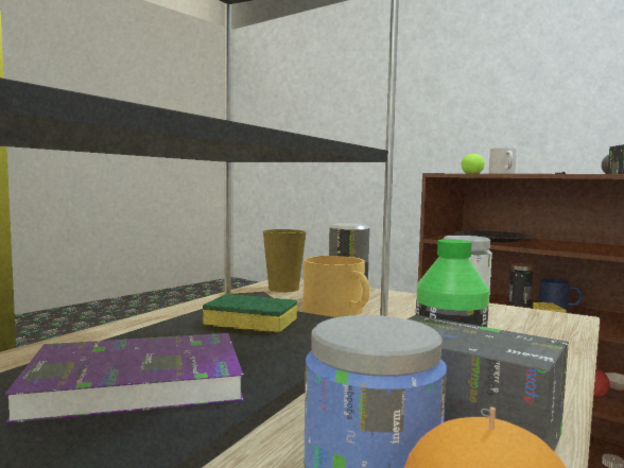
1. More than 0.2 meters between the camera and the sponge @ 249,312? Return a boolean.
True
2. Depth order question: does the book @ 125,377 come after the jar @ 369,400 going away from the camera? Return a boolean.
True
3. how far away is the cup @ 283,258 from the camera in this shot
0.87 meters.
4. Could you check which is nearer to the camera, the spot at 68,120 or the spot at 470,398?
The spot at 68,120.
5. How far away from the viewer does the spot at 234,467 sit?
0.34 meters.
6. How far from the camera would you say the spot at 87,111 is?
0.25 meters.
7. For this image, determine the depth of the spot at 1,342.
1.74 meters.
